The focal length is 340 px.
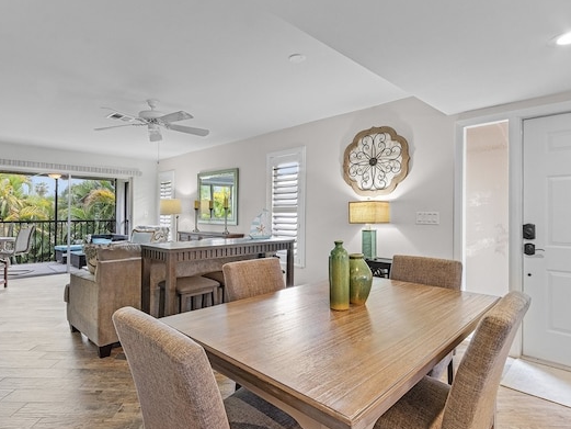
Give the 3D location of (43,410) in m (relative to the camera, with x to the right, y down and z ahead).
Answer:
(-1.47, 1.19, 1.97)

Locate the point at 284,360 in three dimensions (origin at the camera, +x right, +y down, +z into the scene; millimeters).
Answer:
(-6, 459, 1071)

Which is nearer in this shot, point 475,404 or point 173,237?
point 475,404

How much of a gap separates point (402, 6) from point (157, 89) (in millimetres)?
2475

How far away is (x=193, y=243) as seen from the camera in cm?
317

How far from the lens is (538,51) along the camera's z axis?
7.14 feet

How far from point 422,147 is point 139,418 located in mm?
3365

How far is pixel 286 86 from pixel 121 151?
4.58 m

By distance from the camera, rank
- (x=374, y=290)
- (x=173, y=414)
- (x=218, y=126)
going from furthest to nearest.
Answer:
1. (x=218, y=126)
2. (x=374, y=290)
3. (x=173, y=414)

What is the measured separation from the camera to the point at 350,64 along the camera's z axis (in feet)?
9.40

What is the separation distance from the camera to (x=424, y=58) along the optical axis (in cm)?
224

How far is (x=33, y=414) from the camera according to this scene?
6.35 feet

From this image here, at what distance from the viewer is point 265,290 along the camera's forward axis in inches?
82.1

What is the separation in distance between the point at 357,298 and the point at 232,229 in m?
4.20

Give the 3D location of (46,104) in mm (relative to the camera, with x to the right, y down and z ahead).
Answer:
(-2723, -1247, 3762)

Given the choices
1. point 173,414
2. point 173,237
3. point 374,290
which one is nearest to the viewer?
point 173,414

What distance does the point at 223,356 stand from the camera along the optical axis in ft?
3.64

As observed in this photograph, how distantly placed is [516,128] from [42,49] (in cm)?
392

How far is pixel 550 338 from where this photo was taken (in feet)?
9.80

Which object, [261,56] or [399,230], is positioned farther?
[399,230]

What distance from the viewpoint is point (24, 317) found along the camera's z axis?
12.2 ft

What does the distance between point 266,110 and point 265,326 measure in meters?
3.17
